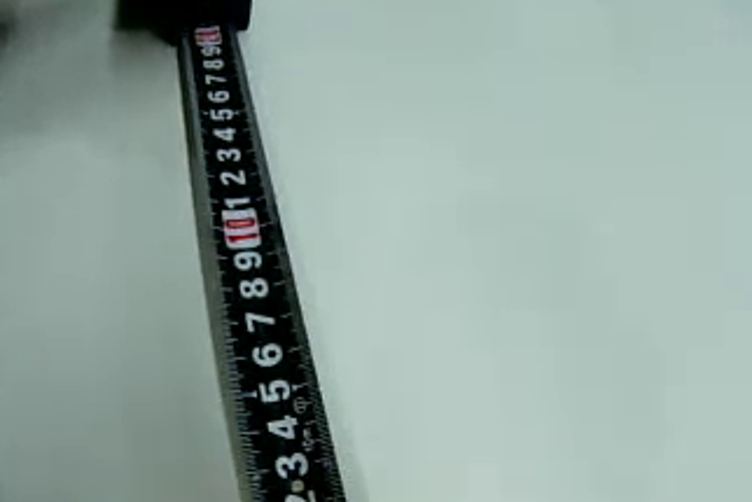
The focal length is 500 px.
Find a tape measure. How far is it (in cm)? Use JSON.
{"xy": [269, 379], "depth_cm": 12.5}
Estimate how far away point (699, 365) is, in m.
0.139
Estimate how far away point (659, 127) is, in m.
0.171
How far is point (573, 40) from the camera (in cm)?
18.5
